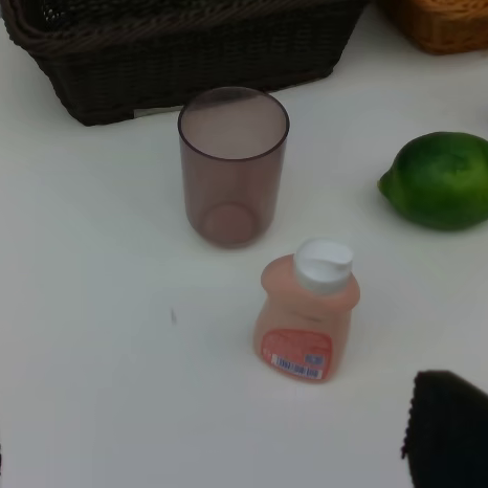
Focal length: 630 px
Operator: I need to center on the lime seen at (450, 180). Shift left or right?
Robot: right
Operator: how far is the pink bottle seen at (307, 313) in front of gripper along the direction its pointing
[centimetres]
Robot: ~19 cm
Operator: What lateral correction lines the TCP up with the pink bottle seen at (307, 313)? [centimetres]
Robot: 6 cm right
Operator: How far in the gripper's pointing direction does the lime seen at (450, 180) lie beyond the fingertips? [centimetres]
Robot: ~30 cm
